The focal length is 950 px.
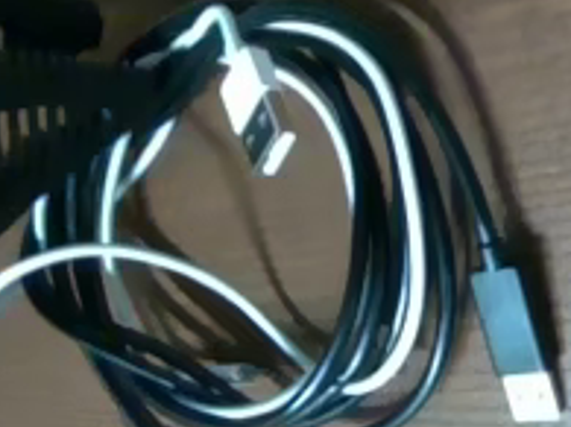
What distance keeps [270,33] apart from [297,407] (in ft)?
0.32

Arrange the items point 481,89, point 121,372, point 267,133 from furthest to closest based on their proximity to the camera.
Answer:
point 121,372
point 267,133
point 481,89

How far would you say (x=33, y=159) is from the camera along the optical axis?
0.26m

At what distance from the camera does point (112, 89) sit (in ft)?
0.88

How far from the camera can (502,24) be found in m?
0.22

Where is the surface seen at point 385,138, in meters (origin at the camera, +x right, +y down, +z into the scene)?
(0.026, -0.019, 0.246)

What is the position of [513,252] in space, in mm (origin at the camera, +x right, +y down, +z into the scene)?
(55, 10, 225)

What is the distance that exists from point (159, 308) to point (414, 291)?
0.329 feet

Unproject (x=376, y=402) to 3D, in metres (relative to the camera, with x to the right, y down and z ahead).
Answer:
(0.025, 0.050, 0.257)

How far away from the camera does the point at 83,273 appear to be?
30.6 cm

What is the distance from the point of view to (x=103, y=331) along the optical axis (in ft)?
0.98

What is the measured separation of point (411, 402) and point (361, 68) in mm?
85

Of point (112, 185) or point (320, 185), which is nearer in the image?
point (320, 185)

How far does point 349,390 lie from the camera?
246 mm

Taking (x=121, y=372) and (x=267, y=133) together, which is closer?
(x=267, y=133)

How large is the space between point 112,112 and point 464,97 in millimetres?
97

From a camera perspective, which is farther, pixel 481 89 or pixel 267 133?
pixel 267 133

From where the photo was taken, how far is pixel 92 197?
29.9 cm

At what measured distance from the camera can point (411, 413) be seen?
24.4cm

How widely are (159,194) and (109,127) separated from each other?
3.5 cm

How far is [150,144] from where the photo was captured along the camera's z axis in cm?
29.5

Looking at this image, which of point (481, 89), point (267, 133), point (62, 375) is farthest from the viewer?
point (62, 375)

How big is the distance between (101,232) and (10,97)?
6.4cm
